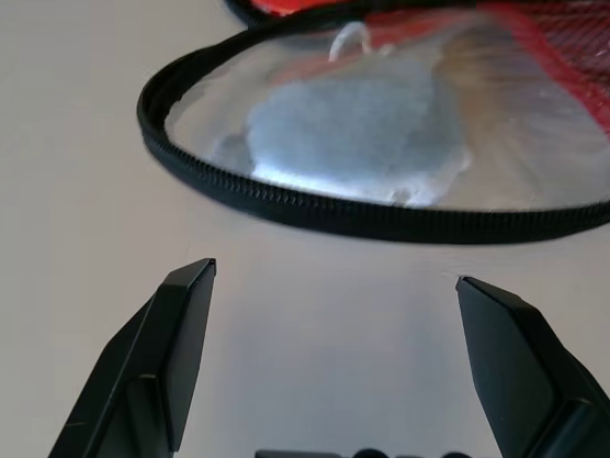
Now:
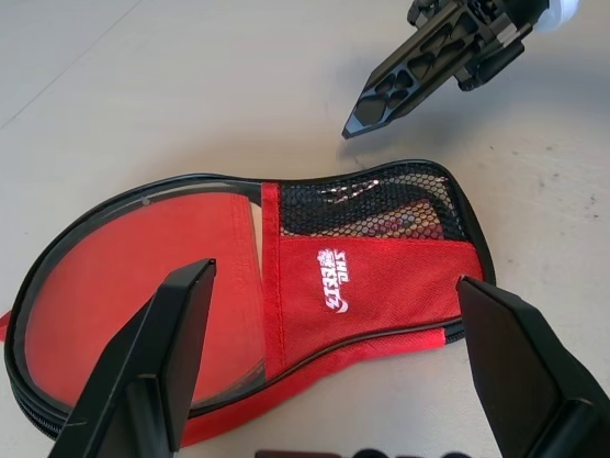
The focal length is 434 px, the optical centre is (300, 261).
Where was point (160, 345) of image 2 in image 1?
on the gripper
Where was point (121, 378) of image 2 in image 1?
on the gripper
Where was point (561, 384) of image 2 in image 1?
on the gripper
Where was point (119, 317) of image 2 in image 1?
out of view
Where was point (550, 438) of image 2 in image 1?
on the gripper
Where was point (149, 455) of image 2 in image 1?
on the gripper
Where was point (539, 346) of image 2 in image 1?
on the gripper
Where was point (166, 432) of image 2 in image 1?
on the gripper
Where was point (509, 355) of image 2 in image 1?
on the gripper
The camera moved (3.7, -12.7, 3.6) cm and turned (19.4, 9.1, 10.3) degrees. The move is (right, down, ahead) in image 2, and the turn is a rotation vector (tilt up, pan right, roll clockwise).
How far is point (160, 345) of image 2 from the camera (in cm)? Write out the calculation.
In image 1: it moves with the camera, so can't triangulate
Depth ≈ 8.6 cm
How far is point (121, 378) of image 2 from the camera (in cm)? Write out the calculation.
In image 1: it moves with the camera, so can't triangulate
Depth ≈ 7.7 cm
